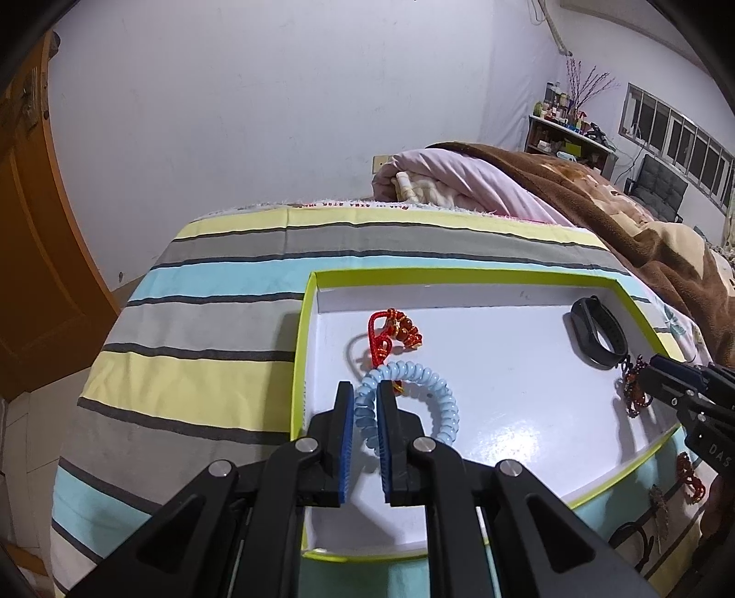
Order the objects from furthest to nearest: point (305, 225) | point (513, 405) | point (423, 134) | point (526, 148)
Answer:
point (526, 148) > point (423, 134) > point (305, 225) > point (513, 405)

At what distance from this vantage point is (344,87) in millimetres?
879

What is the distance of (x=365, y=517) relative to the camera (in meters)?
0.10

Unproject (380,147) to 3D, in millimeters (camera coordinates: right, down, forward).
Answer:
(80, -800, 1170)

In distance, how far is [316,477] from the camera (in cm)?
6.7

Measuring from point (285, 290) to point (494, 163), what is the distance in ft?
1.78

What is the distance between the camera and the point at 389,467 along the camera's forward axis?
0.233 feet

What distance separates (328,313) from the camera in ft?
0.61

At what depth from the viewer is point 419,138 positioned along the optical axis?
1235mm

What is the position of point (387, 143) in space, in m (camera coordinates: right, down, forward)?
(0.118, -0.826, 1.173)

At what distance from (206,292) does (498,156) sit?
2.076ft

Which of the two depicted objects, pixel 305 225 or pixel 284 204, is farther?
pixel 284 204

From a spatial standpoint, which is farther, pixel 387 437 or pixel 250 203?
pixel 250 203

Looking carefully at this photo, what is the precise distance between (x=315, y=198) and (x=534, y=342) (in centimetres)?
119.6

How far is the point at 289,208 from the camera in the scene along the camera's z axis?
0.29 meters

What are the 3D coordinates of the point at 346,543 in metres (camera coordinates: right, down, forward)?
(-0.007, 0.097, 0.092)

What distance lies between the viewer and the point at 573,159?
58.00 inches

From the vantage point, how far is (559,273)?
18.5 cm

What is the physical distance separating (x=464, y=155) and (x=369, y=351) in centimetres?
55.2

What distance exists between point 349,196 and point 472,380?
1.28 m

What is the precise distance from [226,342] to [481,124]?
1.90 metres

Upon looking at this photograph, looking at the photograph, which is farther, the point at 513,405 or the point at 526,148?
the point at 526,148

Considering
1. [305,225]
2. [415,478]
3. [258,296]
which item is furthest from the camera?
[305,225]
